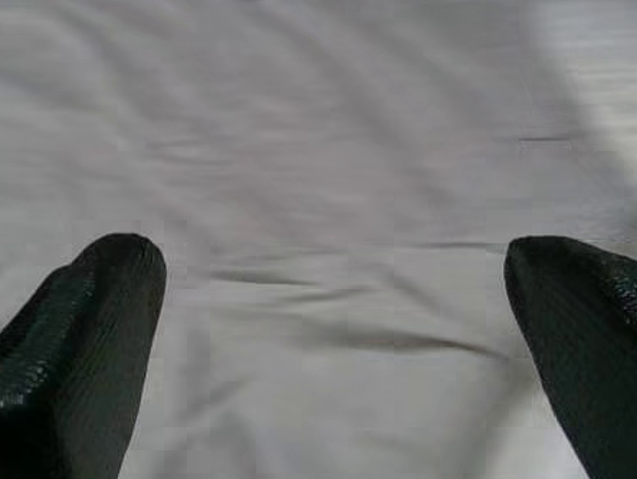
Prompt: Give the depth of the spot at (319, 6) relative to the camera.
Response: Approx. 86.9 cm

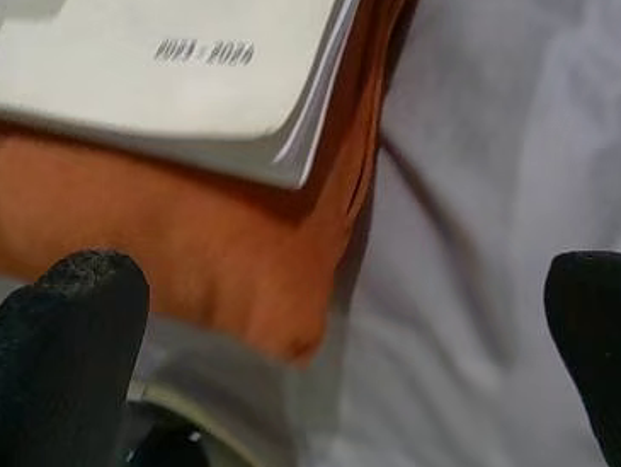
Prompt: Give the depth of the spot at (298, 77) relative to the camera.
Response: Approx. 20.1 cm

